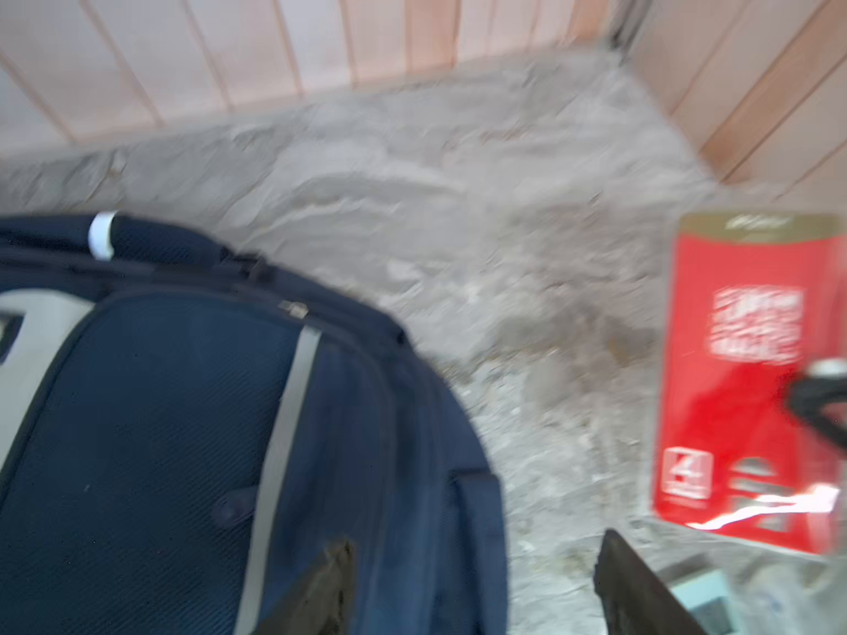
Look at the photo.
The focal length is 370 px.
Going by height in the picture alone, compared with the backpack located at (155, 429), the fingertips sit lower.
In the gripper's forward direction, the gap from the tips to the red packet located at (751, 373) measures 101 mm.
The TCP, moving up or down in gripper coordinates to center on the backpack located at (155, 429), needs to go 33 mm down.
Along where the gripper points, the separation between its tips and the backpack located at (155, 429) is 88 mm.
